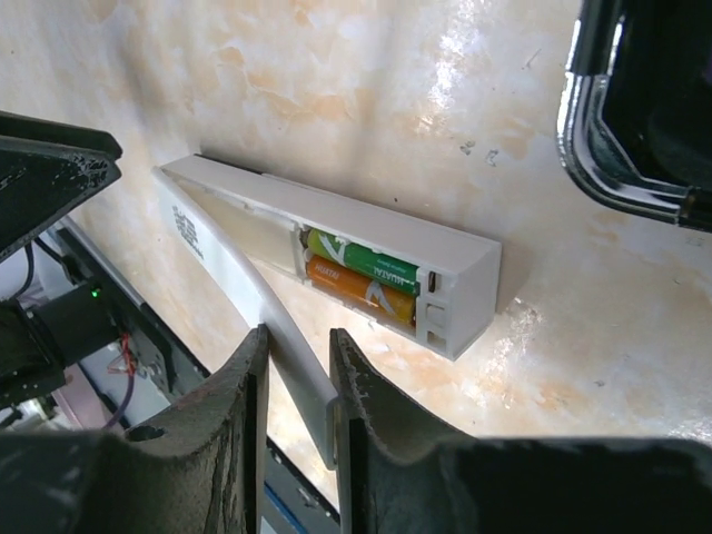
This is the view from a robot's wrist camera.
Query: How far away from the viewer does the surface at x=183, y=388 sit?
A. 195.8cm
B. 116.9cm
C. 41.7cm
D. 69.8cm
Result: C
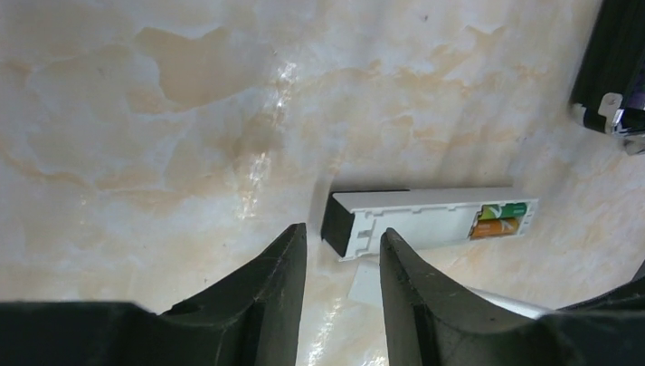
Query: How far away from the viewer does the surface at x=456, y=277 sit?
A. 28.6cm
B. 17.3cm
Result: A
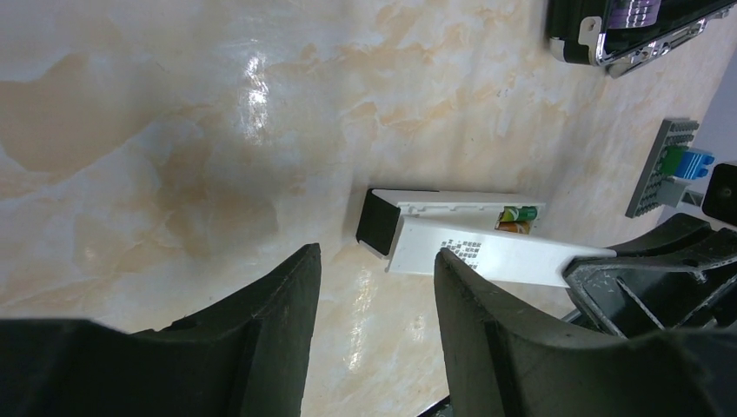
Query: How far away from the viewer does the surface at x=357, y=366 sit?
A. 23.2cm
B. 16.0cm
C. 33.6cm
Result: A
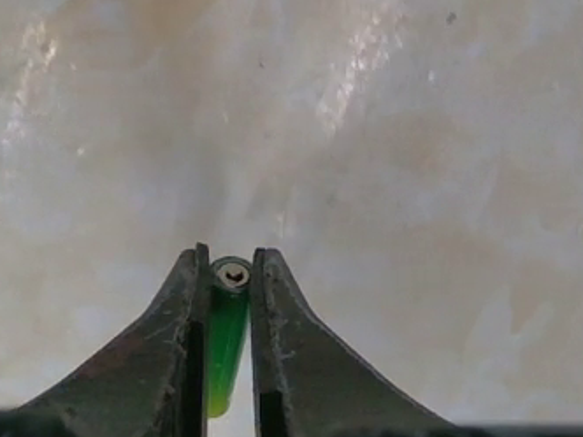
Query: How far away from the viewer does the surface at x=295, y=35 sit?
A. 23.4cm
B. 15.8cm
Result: B
